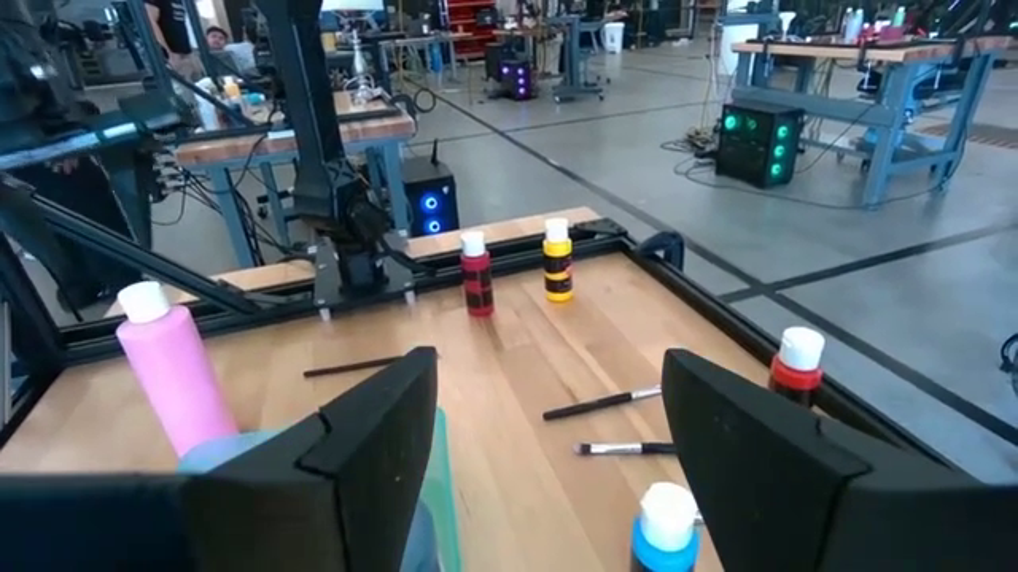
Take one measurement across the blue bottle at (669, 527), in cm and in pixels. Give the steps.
True span ≈ 3.1 cm
Endpoints: (633, 527), (694, 527)
Span in pixels = 694 - 633 = 61 px
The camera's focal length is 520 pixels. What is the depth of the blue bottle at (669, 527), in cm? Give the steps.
Depth = focal length · true span / span in pixels = 520 · 3.1 / 61 = 26.4 cm
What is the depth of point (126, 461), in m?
0.450
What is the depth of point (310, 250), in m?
0.783
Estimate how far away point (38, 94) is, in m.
0.330
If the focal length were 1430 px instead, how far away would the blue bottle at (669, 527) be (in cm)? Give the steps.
Depth = focal length · true span / span in pixels = 1430 · 3.1 / 61 = 72.7 cm
